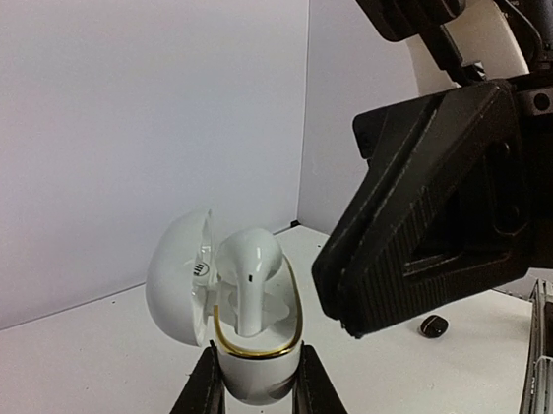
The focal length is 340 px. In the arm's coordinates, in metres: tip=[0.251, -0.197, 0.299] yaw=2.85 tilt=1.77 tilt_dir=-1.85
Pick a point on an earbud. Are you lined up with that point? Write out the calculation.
Earbud: pixel (248, 259)
Where the gripper would land if it went straight down: (259, 362)
Error right in the image ≈ -0.004 m
Error up in the image ≈ 0.002 m
Image right, in the arm's axes = (cos(yaw), sin(yaw)) = (cos(2.85), sin(2.85)) = (-0.958, 0.287)
Image up, in the arm's axes = (-sin(yaw), cos(yaw)) = (-0.287, -0.958)
Move = error right * image right + error up * image up = -0.004 * (-0.958, 0.287) + 0.002 * (-0.287, -0.958) = (0.003, -0.003) m
Goal = tip + move = (0.251, -0.197) + (0.003, -0.003) = (0.254, -0.200) m
Length of the move = sqrt(0.003^2 + (-0.003)^2) = 0.004 m
Lined up (within 0.02 m)? 0.004 < 0.02, so yes
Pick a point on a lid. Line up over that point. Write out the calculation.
Lid: pixel (181, 270)
Where the gripper would land if it went straight down: (259, 362)
Error right in the image ≈ -0.020 m
Error up in the image ≈ -0.006 m (measured parallel to the ground, though from here the point appears above the landing spot)
Image right, in the arm's axes = (cos(yaw), sin(yaw)) = (cos(2.85), sin(2.85)) = (-0.958, 0.287)
Image up, in the arm's axes = (-sin(yaw), cos(yaw)) = (-0.287, -0.958)
Move = error right * image right + error up * image up = -0.020 * (-0.958, 0.287) + (-0.006) * (-0.287, -0.958) = (0.021, 0.000) m
Goal = tip + move = (0.251, -0.197) + (0.021, 0.000) = (0.272, -0.197) m
Length of the move = sqrt(0.021^2 + 0.000^2) = 0.021 m
Lined up before moving (within 0.02 m)? 0.021 >= 0.02, so no
